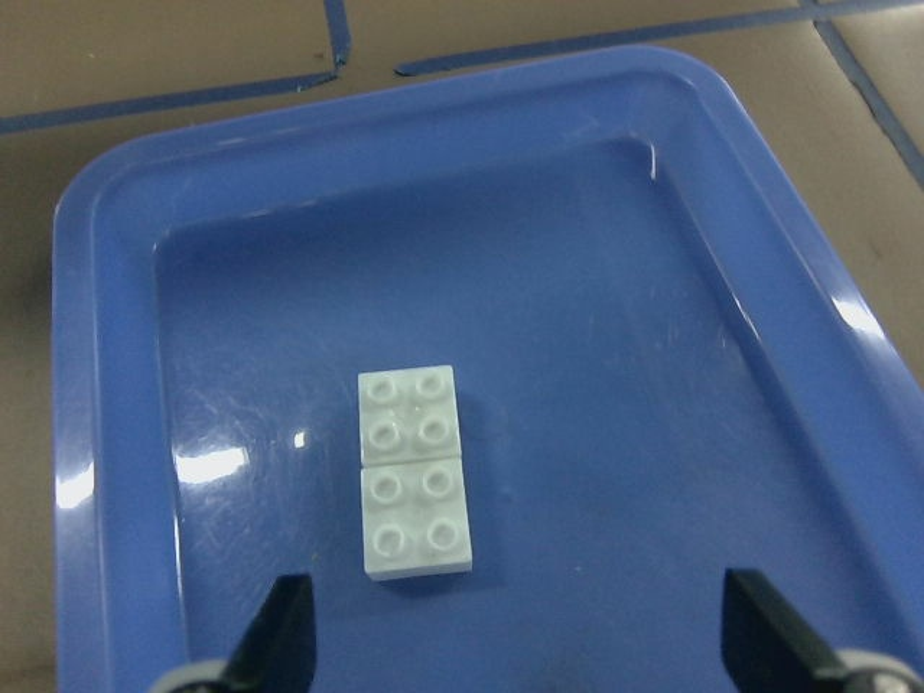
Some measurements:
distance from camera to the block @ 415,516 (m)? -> 0.21 meters
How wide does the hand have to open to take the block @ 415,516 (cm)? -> 3 centimeters
